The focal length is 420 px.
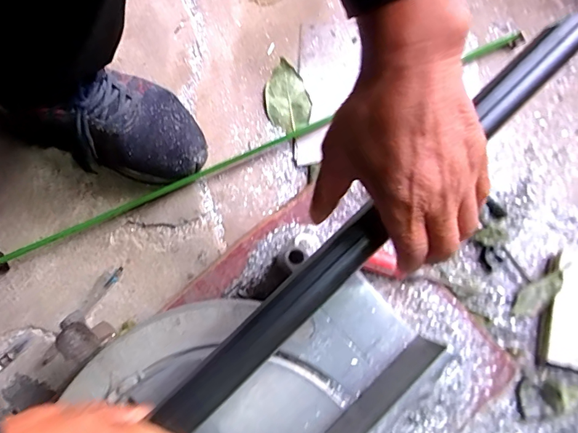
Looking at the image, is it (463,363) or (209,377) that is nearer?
(209,377)

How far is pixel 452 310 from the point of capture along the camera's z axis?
1.640ft

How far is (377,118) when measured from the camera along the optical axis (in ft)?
0.885

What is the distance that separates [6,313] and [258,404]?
0.323 metres

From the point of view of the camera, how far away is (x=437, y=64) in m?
0.260

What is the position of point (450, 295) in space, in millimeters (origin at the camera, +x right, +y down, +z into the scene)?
(185, 91, 505)

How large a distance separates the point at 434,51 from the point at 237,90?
0.339 m

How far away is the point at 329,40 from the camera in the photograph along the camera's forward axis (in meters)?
0.565

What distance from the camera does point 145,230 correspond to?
1.663ft

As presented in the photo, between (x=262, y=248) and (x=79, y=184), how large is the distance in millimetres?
244

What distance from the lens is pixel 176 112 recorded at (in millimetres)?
498

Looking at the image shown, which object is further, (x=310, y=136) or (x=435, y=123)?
(x=310, y=136)

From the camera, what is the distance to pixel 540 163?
0.562 meters

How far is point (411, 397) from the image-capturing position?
0.341m

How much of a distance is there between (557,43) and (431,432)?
1.303ft

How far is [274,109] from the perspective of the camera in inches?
21.44

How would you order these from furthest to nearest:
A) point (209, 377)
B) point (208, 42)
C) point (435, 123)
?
point (208, 42), point (209, 377), point (435, 123)

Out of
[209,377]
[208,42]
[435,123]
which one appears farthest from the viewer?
[208,42]

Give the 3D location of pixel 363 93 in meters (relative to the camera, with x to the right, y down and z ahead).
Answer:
(0.048, -0.080, 0.280)

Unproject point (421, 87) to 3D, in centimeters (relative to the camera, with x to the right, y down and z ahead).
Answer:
(8.0, -7.9, 26.5)

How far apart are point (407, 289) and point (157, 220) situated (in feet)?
1.004

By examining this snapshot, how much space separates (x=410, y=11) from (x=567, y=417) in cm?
49.5
